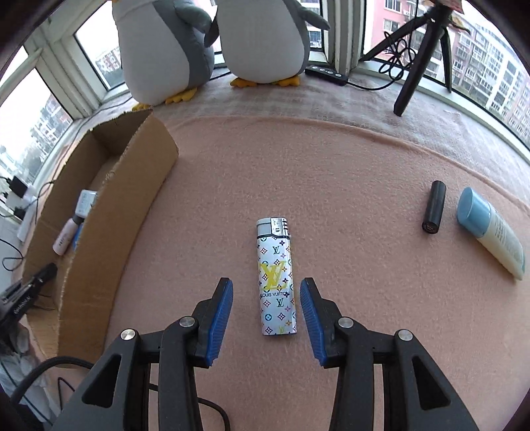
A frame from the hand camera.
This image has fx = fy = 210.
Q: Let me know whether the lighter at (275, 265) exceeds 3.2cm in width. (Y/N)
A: N.
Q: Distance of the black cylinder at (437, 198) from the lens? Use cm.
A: 13.2cm.
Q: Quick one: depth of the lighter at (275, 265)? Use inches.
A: 5.2in.
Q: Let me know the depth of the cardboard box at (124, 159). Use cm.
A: 12.8cm.
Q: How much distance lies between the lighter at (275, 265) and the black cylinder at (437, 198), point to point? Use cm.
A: 15.3cm.
